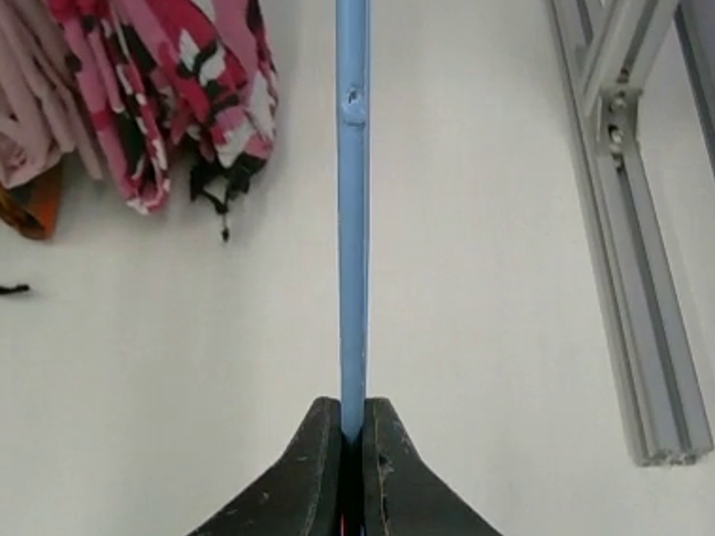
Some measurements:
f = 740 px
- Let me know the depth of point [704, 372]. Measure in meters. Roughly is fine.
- 0.53 metres
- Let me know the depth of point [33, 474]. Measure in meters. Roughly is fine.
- 0.50 metres
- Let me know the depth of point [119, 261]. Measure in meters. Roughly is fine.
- 0.59 metres
